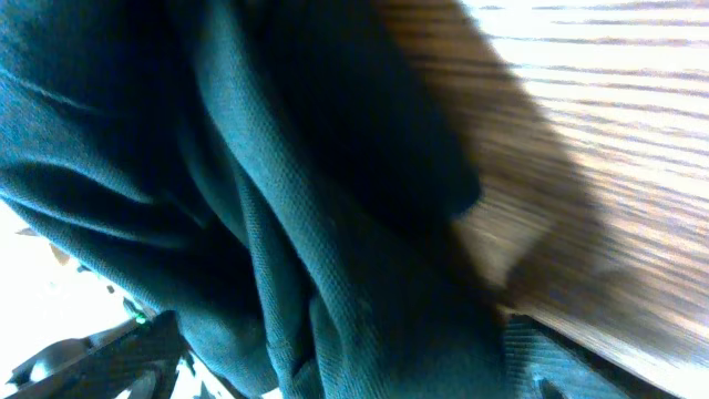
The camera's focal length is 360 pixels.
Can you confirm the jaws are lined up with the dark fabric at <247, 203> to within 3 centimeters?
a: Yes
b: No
b
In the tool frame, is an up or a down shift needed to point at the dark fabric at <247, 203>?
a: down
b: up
b
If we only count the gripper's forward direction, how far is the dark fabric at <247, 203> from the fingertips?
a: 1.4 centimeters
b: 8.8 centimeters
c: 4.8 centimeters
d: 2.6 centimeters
a
